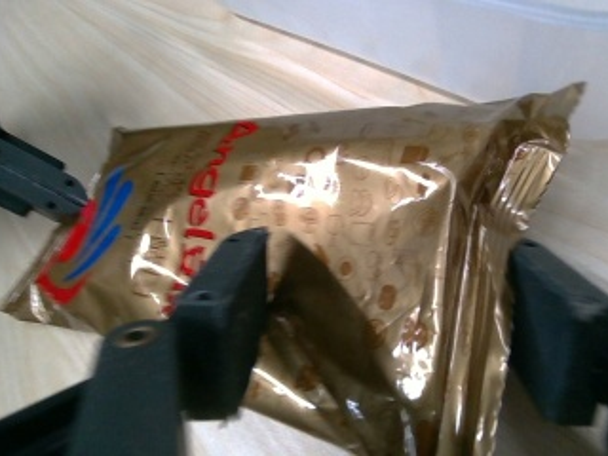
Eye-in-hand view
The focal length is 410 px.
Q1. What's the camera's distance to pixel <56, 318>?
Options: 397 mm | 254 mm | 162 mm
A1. 162 mm

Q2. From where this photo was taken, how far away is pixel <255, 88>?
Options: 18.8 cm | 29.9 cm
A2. 18.8 cm

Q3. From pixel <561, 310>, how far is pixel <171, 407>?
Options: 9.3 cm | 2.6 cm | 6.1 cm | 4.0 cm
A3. 6.1 cm

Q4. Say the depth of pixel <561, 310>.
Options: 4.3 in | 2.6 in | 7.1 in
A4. 2.6 in

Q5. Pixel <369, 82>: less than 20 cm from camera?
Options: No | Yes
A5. Yes

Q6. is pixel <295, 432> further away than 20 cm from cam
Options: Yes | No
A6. No

